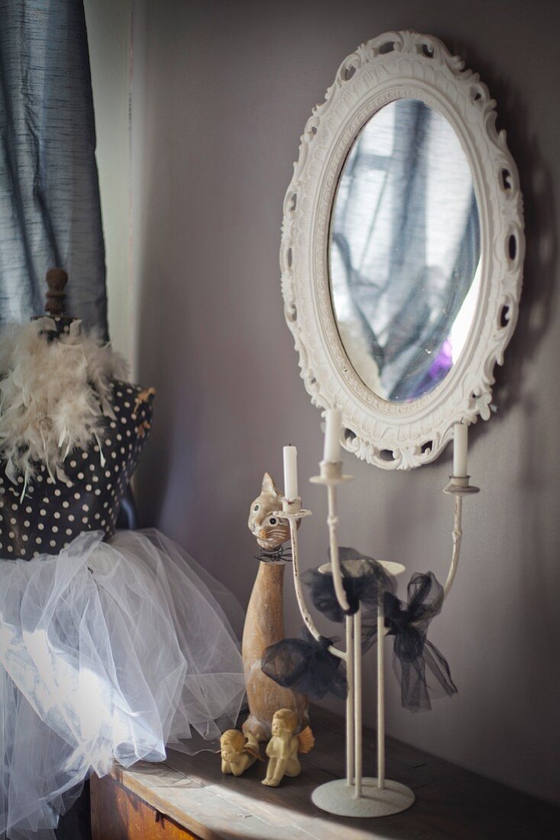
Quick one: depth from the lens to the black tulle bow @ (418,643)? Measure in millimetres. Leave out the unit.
1334
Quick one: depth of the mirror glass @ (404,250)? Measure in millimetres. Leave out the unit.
1477
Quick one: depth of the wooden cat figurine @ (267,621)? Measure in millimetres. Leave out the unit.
1497
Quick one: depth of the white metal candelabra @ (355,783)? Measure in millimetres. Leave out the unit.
1351
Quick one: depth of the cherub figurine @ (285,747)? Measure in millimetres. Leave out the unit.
1397
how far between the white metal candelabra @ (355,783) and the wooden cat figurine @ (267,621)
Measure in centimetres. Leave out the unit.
22.9
